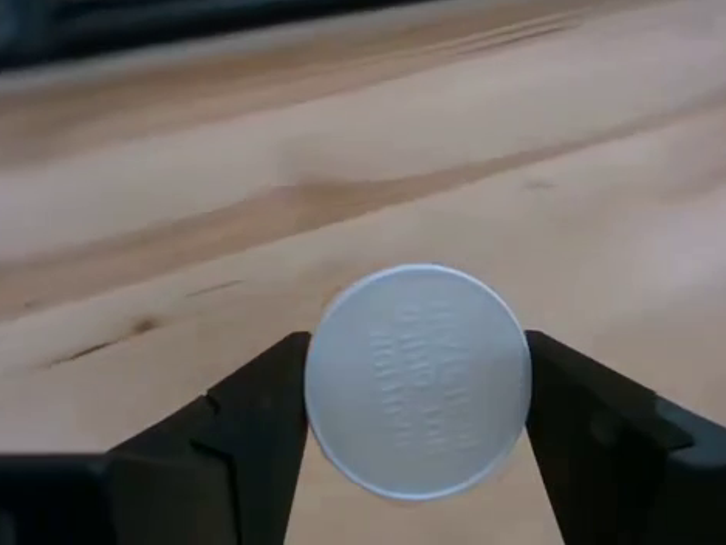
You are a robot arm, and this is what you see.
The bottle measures 4.2 centimeters across.
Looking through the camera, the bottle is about 9.5 centimeters away.
